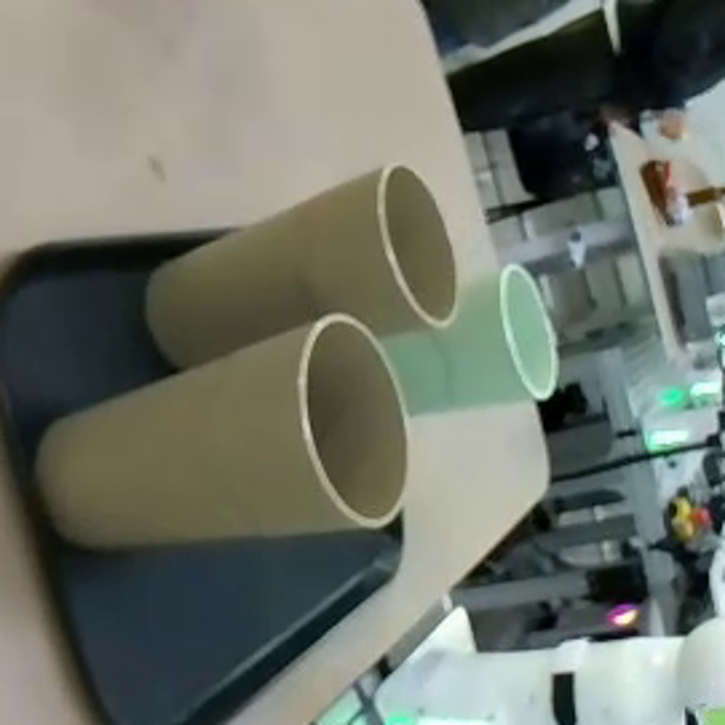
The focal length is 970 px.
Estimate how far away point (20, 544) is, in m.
0.401
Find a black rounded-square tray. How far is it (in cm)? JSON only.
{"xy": [177, 630], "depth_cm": 46.2}
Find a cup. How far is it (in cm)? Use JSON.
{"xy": [274, 440], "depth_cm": 33.8}
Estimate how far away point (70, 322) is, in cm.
44.7
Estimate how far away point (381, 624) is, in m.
0.623
